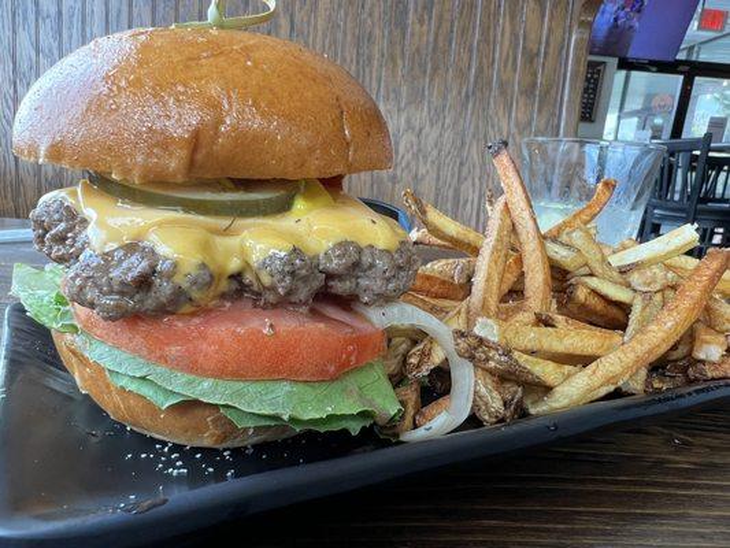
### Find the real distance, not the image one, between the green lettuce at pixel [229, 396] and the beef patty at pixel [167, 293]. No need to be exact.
I'd say 3 centimetres.

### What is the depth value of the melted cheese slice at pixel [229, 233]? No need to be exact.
It's about 28 centimetres away.

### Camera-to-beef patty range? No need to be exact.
Around 26 centimetres.

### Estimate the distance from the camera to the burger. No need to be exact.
That's 27 centimetres.

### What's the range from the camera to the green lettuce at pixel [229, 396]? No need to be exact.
It's 27 centimetres away.

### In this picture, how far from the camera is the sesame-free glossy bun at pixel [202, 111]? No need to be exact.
Looks like 27 centimetres.

